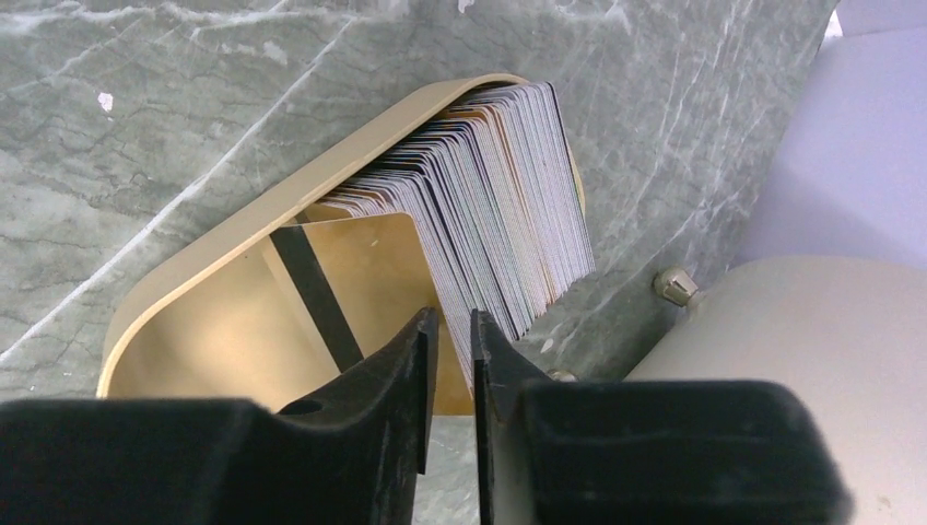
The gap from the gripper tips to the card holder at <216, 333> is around 0.089 m.
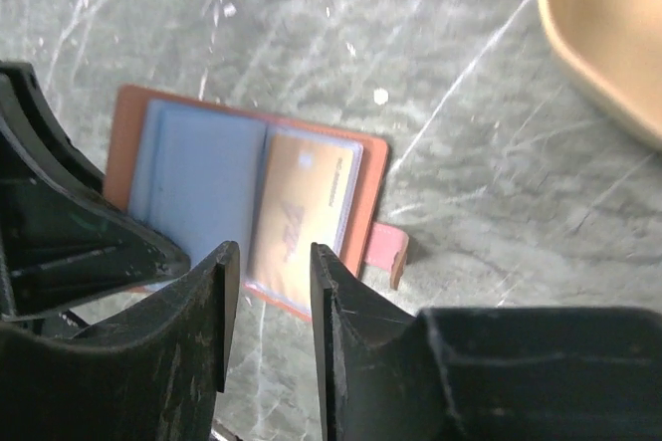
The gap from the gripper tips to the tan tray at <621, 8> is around 0.157 m.
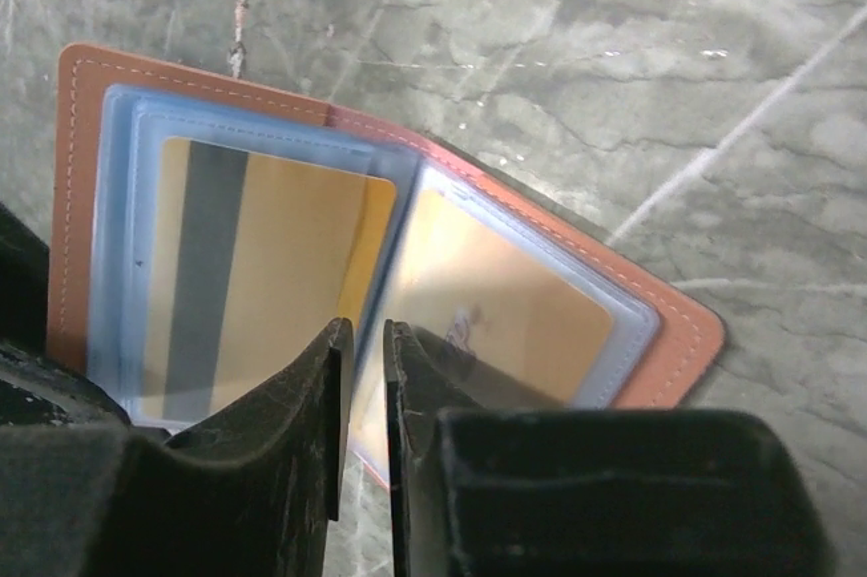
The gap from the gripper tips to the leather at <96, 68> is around 0.087 m.
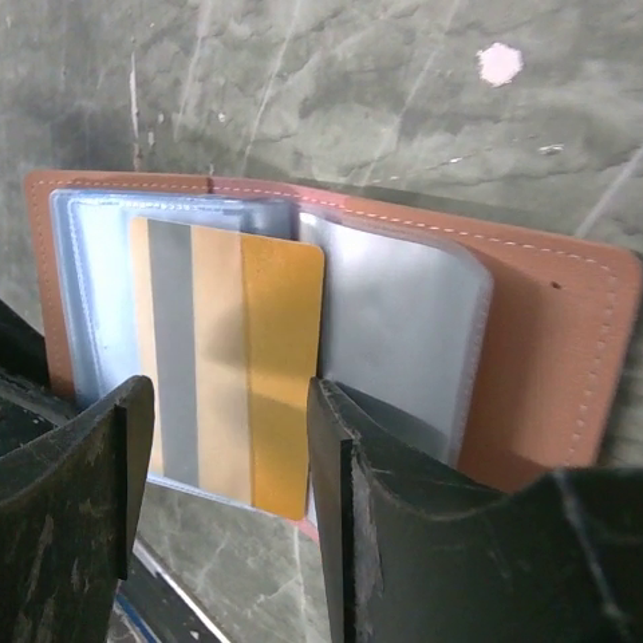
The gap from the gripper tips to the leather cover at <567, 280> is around 0.082 m.
